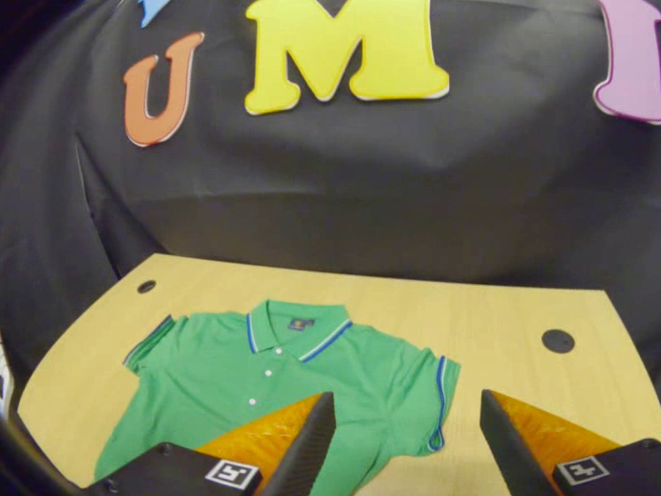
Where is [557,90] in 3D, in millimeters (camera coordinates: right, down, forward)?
(288, -259, 280)

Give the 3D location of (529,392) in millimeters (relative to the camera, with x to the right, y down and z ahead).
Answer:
(230, 200, 272)

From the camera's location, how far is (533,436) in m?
0.072

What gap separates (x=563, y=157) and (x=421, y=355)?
384 mm

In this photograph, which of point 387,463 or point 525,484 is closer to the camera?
point 525,484

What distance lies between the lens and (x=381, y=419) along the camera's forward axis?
0.966 ft

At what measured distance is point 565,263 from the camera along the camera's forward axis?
1.353ft

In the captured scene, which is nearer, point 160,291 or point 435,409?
point 435,409

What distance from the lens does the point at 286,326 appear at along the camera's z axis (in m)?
0.468

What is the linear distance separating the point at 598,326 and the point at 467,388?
0.259 metres

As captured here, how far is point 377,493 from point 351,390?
150 millimetres

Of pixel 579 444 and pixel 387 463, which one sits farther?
pixel 387 463

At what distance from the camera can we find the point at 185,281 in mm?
652

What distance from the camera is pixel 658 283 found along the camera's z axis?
1.060 feet

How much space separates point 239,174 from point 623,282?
2.528ft

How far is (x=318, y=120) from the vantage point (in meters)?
0.451

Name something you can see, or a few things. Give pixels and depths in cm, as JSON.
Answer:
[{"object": "sleeve", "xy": [429, 395], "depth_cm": 31.2}, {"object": "wooden table", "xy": [517, 323], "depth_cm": 38.7}, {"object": "green shirt", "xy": [240, 380], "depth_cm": 37.8}]

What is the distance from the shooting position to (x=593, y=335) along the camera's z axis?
313 millimetres
